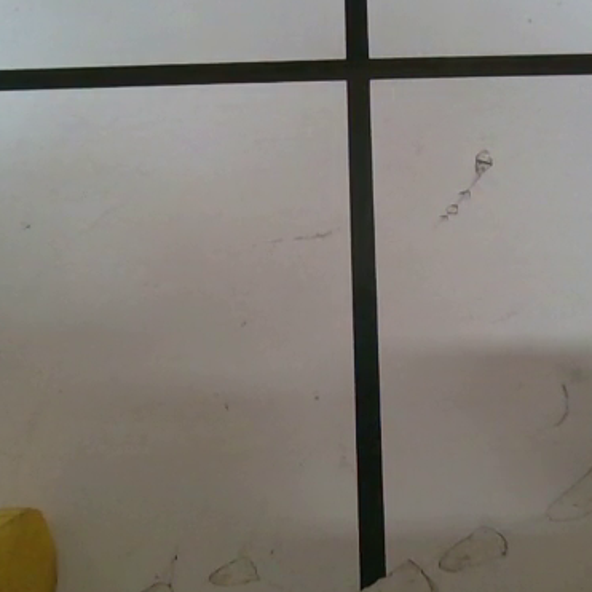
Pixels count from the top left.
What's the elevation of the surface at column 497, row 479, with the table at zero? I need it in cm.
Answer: 0.0 centimetres
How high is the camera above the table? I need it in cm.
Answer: 9.9 centimetres
